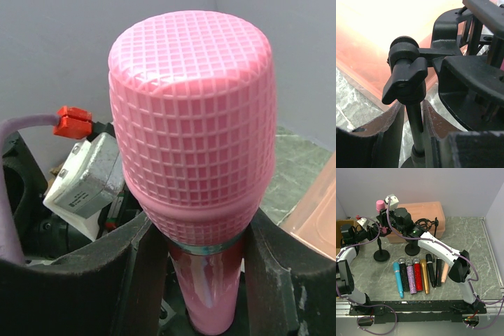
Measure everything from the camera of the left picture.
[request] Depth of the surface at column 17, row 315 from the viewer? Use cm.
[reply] 4.4cm
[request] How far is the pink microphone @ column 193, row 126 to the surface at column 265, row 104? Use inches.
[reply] 0.7in
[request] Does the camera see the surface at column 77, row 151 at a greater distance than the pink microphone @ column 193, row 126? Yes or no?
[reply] yes
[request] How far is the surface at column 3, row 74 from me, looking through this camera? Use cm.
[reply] 44.5cm
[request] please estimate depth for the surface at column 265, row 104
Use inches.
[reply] 2.6in
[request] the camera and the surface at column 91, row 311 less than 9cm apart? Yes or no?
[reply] yes
